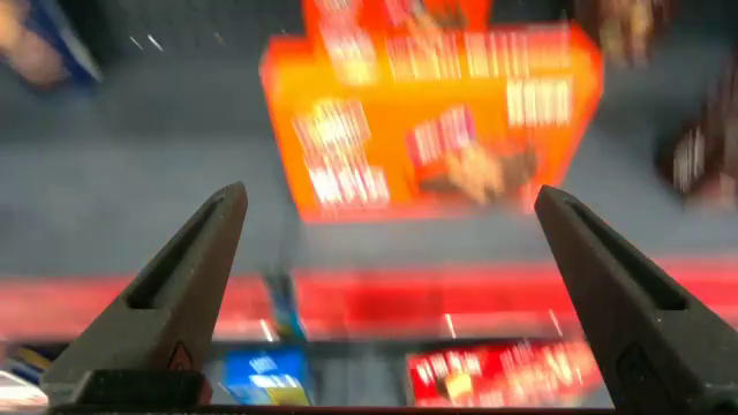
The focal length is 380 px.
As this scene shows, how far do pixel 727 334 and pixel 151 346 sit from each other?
0.346 feet

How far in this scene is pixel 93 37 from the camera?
1.380 ft

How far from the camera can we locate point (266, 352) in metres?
0.436

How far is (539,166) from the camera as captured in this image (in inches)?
9.09

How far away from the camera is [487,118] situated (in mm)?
210

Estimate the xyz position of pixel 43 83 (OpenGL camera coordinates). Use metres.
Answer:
(-0.322, 0.123, -0.372)

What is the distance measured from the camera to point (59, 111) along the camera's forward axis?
1.155 ft

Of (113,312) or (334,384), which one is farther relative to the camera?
(334,384)

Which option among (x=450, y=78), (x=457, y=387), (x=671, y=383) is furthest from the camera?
(x=457, y=387)

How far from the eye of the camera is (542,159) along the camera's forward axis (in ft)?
0.746

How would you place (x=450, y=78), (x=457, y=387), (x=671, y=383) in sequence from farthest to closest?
1. (x=457, y=387)
2. (x=450, y=78)
3. (x=671, y=383)

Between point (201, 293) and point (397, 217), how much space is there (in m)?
0.176

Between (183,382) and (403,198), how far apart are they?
0.204 metres

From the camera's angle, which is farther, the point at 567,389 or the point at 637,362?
the point at 567,389

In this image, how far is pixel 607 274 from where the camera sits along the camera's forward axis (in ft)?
0.283

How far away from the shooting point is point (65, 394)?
0.060 metres

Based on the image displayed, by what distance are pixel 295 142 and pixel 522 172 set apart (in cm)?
14.1

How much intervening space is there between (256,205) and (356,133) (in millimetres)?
98

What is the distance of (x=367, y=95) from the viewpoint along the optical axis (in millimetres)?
203

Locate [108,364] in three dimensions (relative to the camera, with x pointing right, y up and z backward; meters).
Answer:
(-0.044, -0.027, -0.063)

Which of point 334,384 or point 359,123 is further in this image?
point 334,384

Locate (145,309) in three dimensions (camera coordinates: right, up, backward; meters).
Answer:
(-0.045, -0.021, -0.077)
